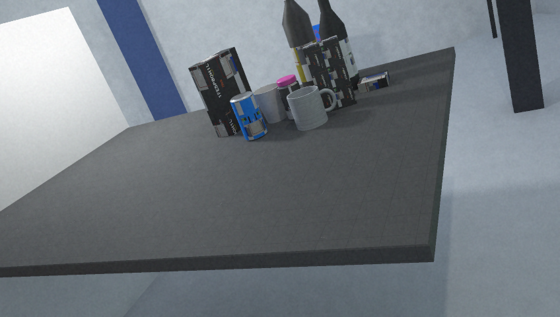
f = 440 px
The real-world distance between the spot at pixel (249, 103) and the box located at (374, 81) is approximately 0.35 m.
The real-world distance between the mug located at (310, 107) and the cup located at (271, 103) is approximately 0.18 m.
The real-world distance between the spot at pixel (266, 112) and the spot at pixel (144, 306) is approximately 1.07 m.
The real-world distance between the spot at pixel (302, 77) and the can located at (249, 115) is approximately 0.33 m.
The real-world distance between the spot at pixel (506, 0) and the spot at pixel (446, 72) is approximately 1.16 m.
